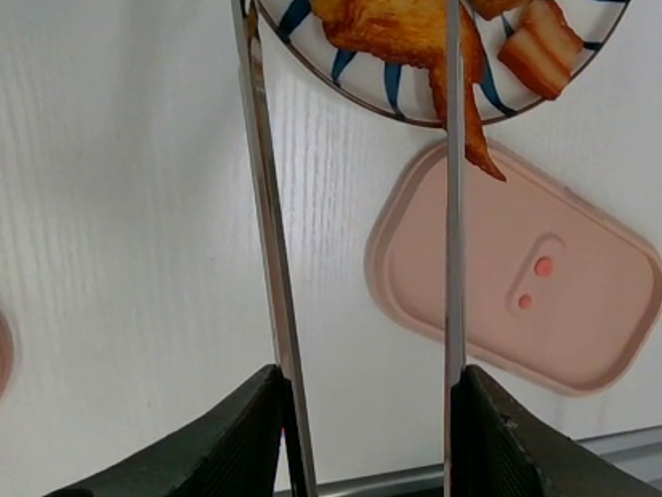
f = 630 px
Range to the spot at pixel 276,416? Report lengths in inches. Reply in plain English.
From where the picture was taken, the spot at pixel 276,416 is about 5.1 inches away.
How far does the camera sit from the spot at pixel 661,106? Report lengths in inches. Reply in plain English.
Along the camera's viewing axis, the spot at pixel 661,106 is 13.1 inches out.
How much further from the lens than the spot at pixel 247,79 is the spot at pixel 536,380? Report lengths in inches. Reply in plain English.
The depth gap between the spot at pixel 247,79 and the farther spot at pixel 536,380 is 3.1 inches.
How far apart are the spot at pixel 279,210 and the spot at pixel 414,374 in real space, point to point? Report lengths in inches. Reply in plain English.
As the crow flies, the spot at pixel 279,210 to the spot at pixel 414,374 is 4.5 inches.
what is distance of the spot at pixel 279,210 to the camera
Report lengths in inches. Reply in plain English.
The depth of the spot at pixel 279,210 is 11.3 inches.
At what distance from the camera does the spot at pixel 401,44 appear? Report lengths in inches. Reply in plain English.
The spot at pixel 401,44 has a depth from the camera of 10.3 inches.
